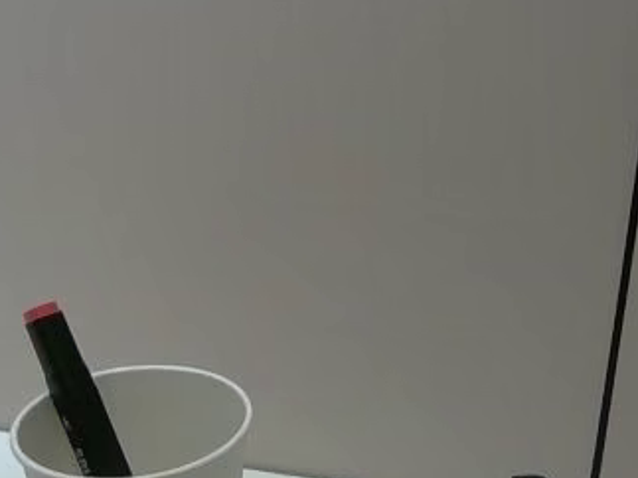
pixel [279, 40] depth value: 14.8 inches
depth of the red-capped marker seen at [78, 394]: 12.0 inches
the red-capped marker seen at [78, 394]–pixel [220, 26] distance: 7.3 inches
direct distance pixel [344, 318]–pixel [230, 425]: 4.5 inches
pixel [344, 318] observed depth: 16.4 inches
